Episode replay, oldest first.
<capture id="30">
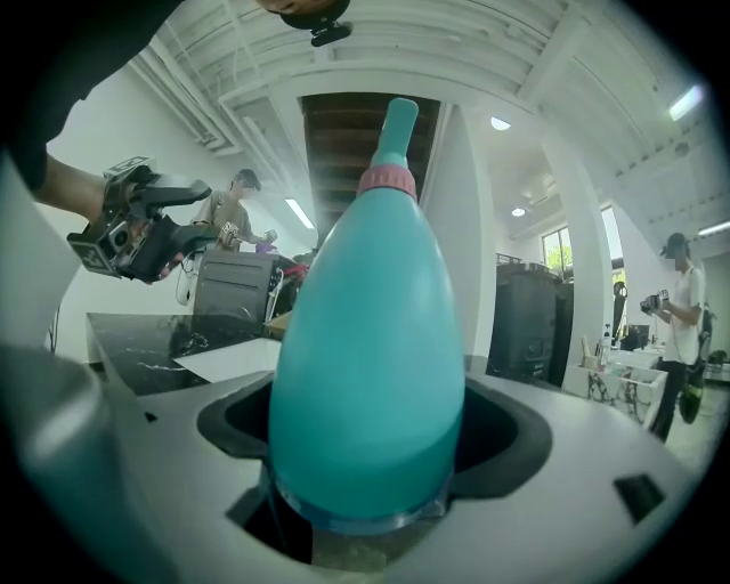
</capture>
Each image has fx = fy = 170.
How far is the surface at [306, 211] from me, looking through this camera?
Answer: 9.8ft
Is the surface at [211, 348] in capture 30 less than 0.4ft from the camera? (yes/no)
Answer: No
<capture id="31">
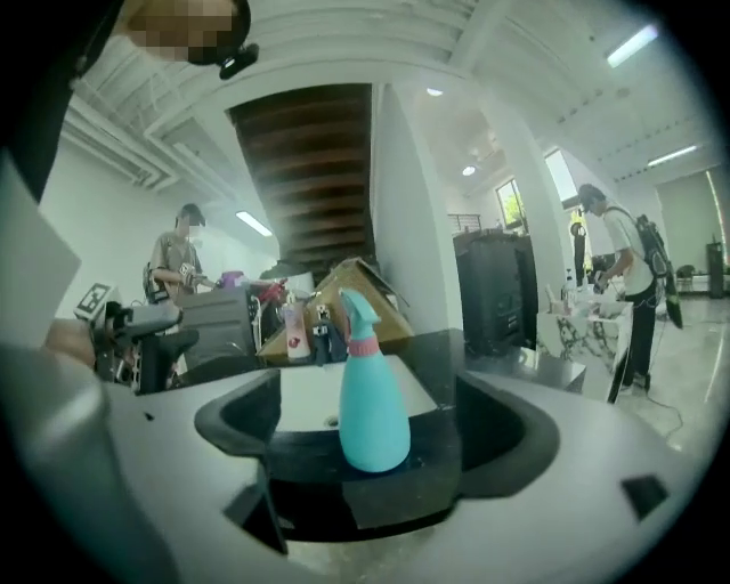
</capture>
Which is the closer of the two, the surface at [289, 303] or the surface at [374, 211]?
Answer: The surface at [289, 303]
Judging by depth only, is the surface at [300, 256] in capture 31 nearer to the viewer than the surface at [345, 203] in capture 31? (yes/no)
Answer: No
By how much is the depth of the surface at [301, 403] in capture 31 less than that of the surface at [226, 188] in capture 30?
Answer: 4.8ft
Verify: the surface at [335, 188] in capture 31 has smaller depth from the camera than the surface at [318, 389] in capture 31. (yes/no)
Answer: No
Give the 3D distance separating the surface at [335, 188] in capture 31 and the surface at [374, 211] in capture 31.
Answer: 2.5ft
